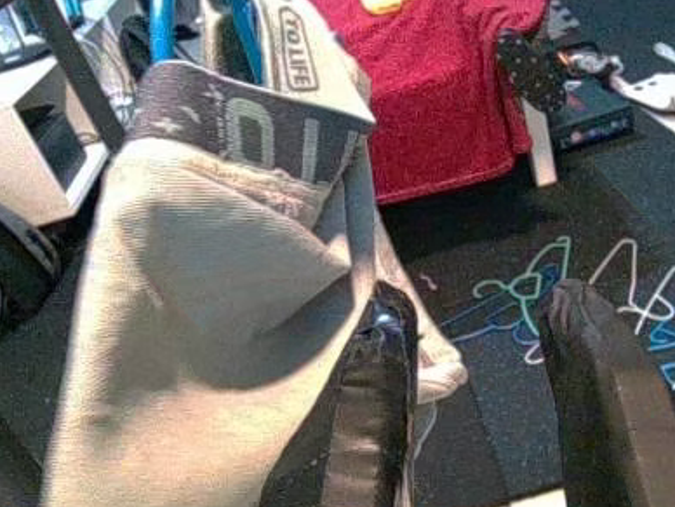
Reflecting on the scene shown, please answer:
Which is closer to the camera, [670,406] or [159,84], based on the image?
[670,406]

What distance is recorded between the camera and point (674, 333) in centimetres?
107.8

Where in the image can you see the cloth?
[218,406]

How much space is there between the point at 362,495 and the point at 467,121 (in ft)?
4.029

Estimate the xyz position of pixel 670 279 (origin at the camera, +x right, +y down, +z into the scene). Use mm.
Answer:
(569, 45, 1177)

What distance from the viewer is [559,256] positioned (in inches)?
51.78

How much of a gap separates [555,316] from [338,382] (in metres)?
0.030

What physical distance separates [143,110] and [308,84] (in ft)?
0.285

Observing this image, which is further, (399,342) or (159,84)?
(159,84)

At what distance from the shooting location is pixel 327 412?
0.078 meters

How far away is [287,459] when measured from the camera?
0.078 meters

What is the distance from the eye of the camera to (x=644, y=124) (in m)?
1.628

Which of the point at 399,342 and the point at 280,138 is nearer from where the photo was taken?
the point at 399,342

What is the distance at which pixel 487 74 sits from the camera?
47.69 inches

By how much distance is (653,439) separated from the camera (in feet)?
0.222

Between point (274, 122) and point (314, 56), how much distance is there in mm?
78

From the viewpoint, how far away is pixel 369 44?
50.95 inches

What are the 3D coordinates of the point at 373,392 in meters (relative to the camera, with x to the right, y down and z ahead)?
(0.004, 0.015, 0.078)
